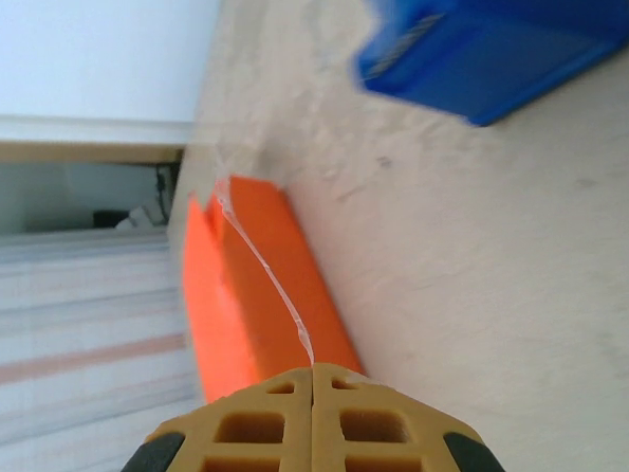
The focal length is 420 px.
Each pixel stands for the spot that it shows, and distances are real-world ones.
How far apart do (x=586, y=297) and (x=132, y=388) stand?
869mm

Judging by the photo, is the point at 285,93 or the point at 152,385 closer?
the point at 285,93

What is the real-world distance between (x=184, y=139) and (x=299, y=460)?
79.6 cm

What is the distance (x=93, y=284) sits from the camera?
0.874 meters

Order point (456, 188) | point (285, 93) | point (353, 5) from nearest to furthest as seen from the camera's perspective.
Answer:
point (456, 188) → point (353, 5) → point (285, 93)

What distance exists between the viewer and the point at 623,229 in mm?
129

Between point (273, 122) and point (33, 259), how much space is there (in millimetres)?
736

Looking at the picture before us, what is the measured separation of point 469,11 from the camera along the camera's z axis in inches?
3.96

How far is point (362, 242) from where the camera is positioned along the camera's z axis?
0.844 feet

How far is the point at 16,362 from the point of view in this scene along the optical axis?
76.2cm

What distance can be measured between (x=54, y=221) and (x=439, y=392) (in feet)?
11.753

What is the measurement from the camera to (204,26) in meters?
0.569

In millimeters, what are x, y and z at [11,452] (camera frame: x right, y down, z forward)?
(-520, 370, 709)

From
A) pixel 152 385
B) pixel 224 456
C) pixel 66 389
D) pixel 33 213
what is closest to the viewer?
pixel 224 456

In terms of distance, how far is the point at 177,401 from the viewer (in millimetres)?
847

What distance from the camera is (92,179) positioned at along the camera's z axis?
9.865 ft

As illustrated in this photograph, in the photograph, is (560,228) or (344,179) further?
(344,179)

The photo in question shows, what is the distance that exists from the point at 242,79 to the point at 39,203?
328.0 cm

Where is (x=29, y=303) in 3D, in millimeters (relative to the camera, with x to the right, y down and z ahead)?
(-560, 132, 809)

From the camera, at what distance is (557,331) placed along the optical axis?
0.151 meters

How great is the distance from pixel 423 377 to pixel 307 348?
0.076 metres

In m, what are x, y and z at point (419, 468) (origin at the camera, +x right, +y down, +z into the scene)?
(0.015, 0.033, 0.059)

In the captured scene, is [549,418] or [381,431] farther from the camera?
[549,418]
